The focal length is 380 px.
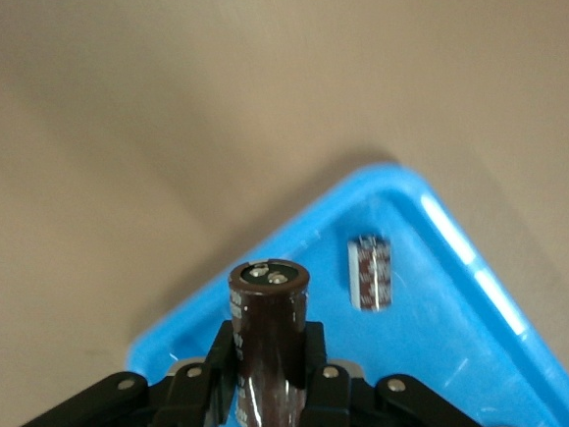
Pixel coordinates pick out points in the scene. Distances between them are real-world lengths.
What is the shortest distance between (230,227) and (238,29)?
13.7 cm

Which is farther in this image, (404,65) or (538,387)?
(538,387)

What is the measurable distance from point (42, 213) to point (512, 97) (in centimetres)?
35.1

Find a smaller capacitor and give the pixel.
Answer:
(370, 272)

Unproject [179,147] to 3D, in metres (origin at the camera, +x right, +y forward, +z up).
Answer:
(-0.076, 0.276, 0.047)

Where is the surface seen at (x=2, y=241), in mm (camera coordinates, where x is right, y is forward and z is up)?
(-223, 305, -23)

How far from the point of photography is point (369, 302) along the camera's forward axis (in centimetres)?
25.5

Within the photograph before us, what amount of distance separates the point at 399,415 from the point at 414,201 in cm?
15.9

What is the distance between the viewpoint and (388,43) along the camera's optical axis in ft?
0.813

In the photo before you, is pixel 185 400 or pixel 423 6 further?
pixel 423 6

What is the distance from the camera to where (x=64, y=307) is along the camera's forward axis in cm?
31.3

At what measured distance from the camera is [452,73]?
0.814ft

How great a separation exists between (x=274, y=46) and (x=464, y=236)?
0.176m

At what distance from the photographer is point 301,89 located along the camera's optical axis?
0.259m

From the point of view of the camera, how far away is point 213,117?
0.269 m

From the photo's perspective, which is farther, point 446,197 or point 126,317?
point 126,317

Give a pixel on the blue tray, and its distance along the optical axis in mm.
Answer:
(458, 355), 289 mm

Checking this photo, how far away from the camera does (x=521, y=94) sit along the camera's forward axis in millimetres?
247

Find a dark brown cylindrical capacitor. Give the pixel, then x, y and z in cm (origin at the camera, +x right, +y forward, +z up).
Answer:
(269, 301), at (-0.5, 12.5, -2.9)

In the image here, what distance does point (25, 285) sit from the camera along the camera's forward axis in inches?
12.26
